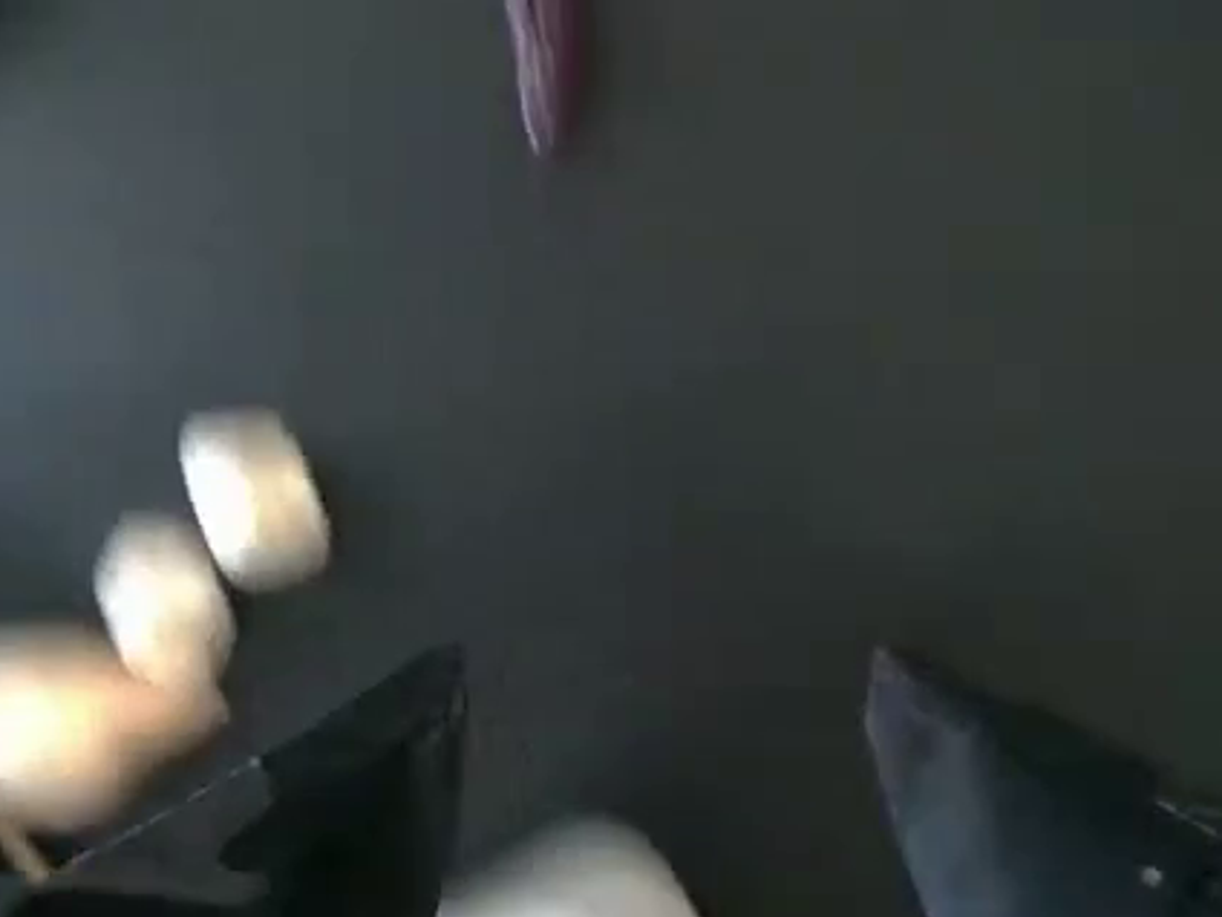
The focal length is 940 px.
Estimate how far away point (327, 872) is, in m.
0.064
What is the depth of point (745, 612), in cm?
25.8
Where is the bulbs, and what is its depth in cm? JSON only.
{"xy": [255, 488], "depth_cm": 26.7}
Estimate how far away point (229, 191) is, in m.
0.281
